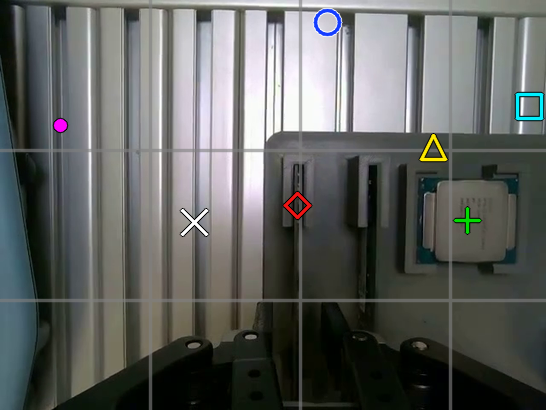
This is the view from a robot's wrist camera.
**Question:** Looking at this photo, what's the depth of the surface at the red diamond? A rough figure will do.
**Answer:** Approximately 17 centimetres.

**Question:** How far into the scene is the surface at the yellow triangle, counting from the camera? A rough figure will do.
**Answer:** Approximately 18 centimetres.

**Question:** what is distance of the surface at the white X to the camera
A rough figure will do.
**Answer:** Approximately 19 centimetres.

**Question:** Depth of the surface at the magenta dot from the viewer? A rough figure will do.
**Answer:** Approximately 19 centimetres.

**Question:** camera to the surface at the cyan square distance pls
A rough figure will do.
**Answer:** Approximately 19 centimetres.

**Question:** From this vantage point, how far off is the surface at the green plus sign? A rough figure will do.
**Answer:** Approximately 17 centimetres.

